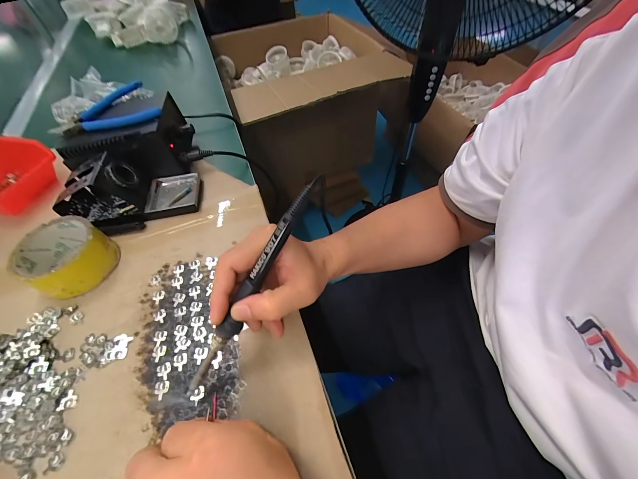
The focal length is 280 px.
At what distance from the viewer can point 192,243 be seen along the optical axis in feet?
1.170

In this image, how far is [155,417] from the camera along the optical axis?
24.5 centimetres

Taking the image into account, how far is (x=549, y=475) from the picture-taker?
30.7cm

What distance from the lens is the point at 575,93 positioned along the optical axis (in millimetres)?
198

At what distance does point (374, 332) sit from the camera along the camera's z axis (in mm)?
420

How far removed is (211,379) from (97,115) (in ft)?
1.418

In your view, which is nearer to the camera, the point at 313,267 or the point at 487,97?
the point at 313,267

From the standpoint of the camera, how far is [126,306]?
0.310 metres

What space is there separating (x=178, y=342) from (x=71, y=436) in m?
0.105

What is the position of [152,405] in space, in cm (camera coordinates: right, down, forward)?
(-15.1, 15.1, 25.1)

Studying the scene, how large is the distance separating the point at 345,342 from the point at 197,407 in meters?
0.232

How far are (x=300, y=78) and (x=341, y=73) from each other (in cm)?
13.2

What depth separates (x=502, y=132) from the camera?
0.265m

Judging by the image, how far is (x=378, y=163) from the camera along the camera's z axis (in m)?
1.376

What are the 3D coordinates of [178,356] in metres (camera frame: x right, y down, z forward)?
(-0.140, 0.117, 0.275)

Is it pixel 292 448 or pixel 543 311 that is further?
pixel 543 311

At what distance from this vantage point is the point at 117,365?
27.3cm

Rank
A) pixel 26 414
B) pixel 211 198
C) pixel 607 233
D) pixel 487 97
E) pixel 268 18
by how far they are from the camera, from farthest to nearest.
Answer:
pixel 487 97, pixel 268 18, pixel 211 198, pixel 26 414, pixel 607 233

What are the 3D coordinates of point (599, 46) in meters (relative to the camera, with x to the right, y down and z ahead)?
(0.192, -0.132, 0.189)

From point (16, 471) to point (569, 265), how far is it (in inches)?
19.01

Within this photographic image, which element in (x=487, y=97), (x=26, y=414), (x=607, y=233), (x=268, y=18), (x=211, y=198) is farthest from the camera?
(x=487, y=97)

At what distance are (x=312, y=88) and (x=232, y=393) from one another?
0.814 meters

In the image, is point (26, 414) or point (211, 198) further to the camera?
point (211, 198)
